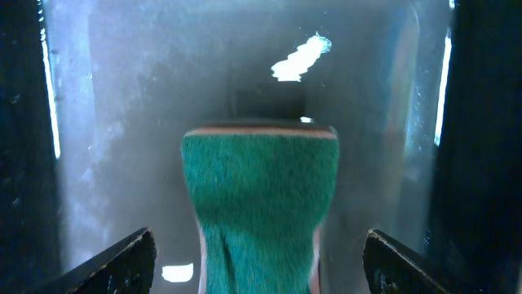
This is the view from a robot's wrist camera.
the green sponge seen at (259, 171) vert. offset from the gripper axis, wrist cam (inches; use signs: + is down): -1
